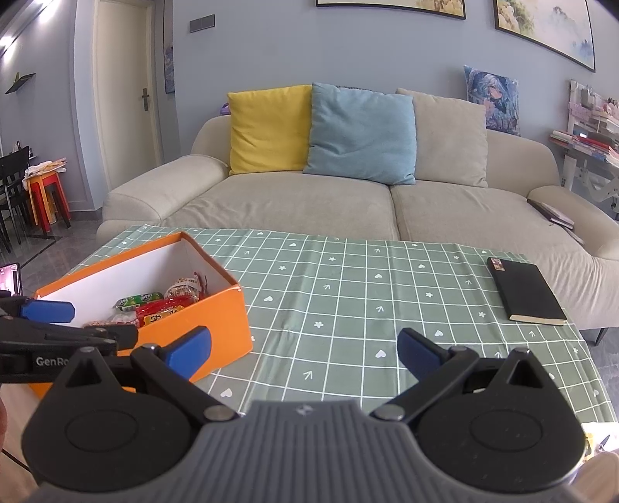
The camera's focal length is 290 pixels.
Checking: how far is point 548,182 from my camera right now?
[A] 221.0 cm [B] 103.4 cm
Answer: B
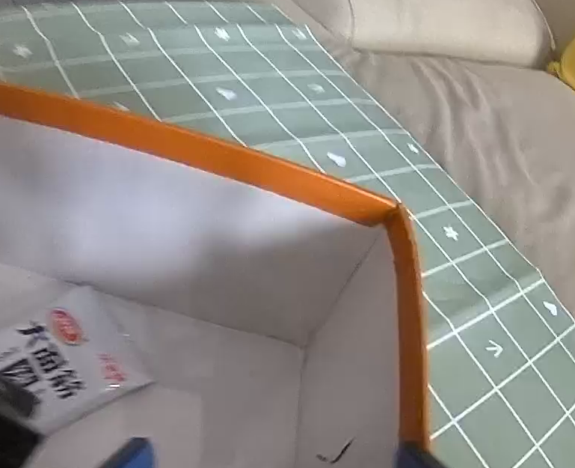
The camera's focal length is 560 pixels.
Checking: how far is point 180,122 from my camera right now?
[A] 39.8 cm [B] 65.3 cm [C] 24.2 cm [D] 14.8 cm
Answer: A
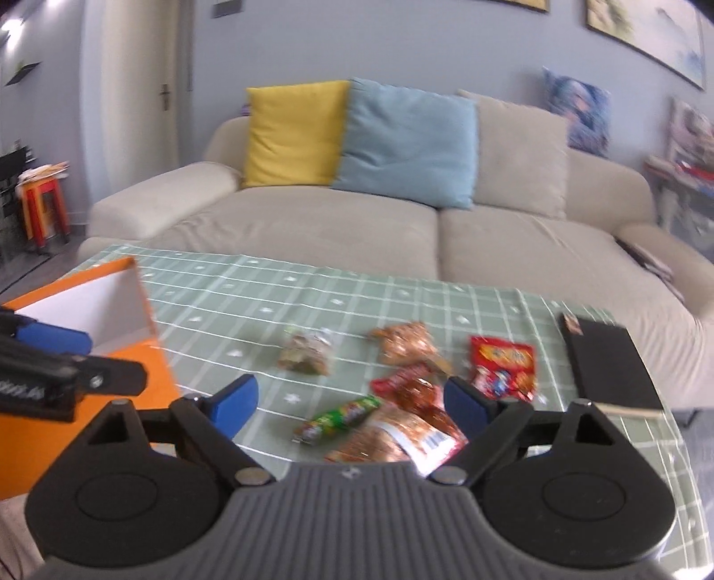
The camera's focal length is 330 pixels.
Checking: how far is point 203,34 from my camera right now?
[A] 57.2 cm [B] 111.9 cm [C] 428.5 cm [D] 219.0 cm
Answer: B
